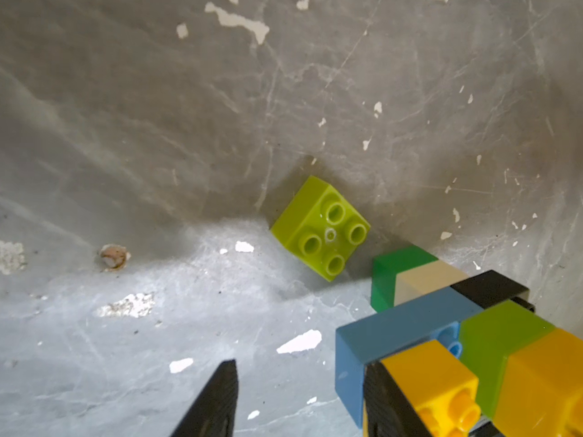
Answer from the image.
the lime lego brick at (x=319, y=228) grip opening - 3.6 centimetres
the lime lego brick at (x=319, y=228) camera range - 12.9 centimetres
